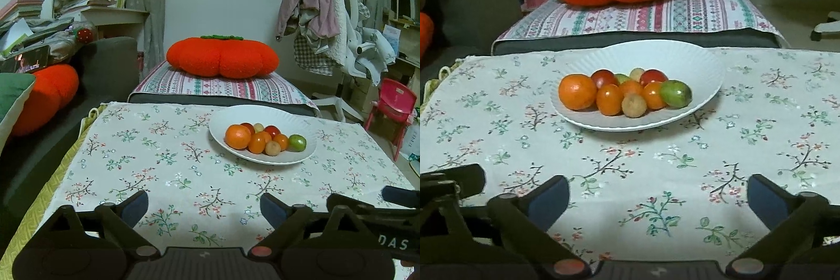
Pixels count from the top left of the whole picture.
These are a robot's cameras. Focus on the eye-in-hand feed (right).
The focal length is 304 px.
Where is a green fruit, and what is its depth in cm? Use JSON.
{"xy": [675, 94], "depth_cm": 31.0}
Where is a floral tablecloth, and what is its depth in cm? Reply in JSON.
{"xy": [823, 124], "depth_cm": 32.0}
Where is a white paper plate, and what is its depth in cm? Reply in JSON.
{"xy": [693, 63], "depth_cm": 39.7}
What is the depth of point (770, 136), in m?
0.31
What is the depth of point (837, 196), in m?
0.23
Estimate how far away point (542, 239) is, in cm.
6.6
